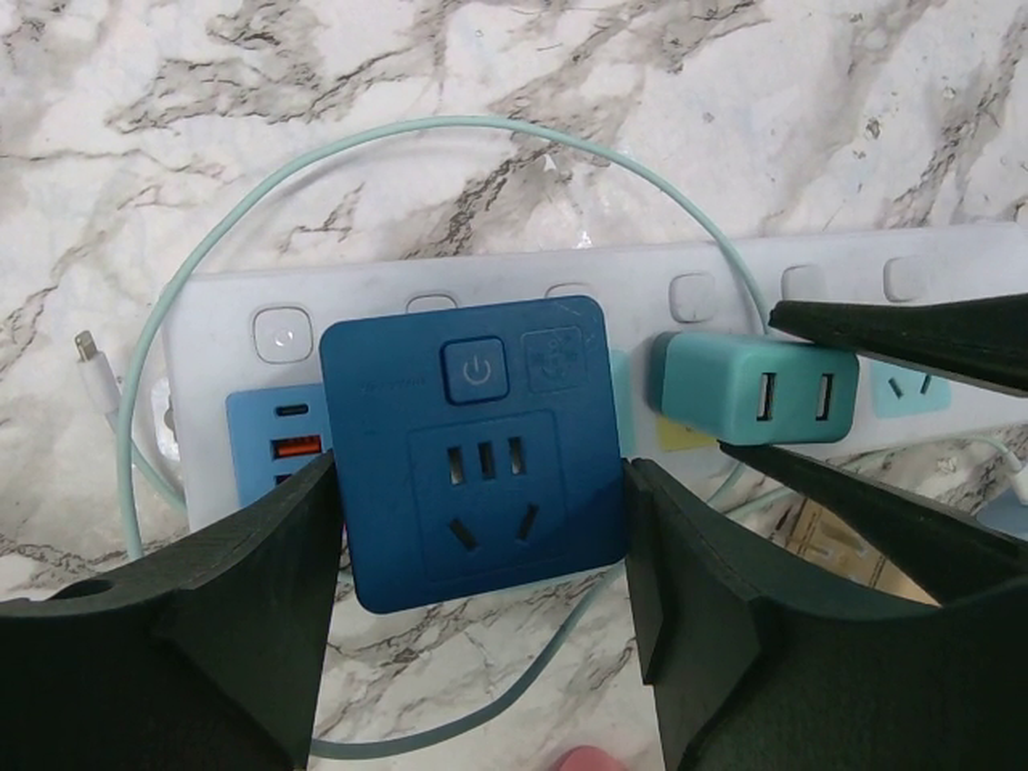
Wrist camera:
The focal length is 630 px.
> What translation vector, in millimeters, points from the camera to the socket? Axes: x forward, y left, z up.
(186, 10, 33)
